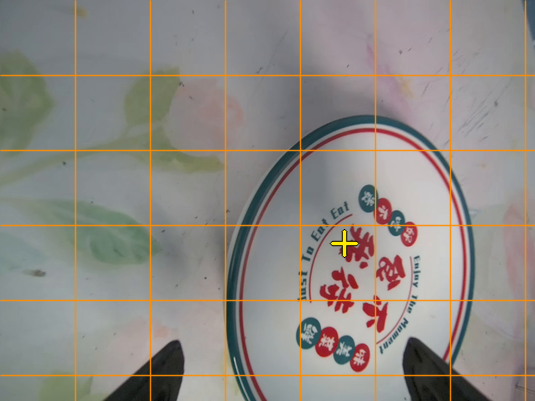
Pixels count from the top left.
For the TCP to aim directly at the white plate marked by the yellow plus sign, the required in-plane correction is 4cm to the right and 0cm up.
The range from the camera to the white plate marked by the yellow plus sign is 15cm.
